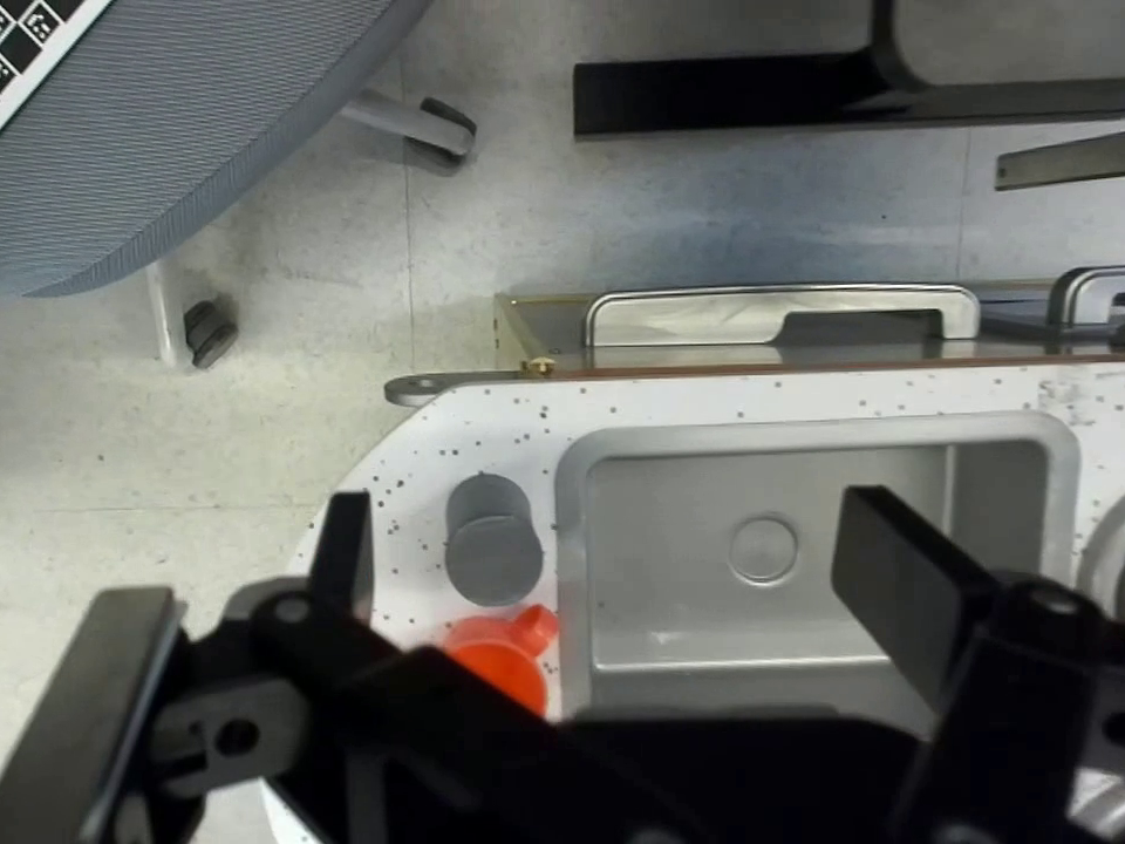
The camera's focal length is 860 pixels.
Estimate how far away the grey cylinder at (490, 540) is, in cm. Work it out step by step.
Physical span ≈ 3.8 cm
Endpoints: (449, 540), (538, 540)
Span in pixels = 538 - 449 = 89 px
Distance from the camera = focal length · physical span / span in pixels = 860 · 3.8 / 89 = 36.7 cm
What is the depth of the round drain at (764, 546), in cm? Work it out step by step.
Physical span ≈ 4.1 cm
Endpoints: (764, 516), (764, 584)
Span in pixels = 584 - 516 = 68 px
Distance from the camera = focal length · physical span / span in pixels = 860 · 4.1 / 68 = 51.9 cm
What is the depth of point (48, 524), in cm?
102.6
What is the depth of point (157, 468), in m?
1.01
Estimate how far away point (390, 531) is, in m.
0.43
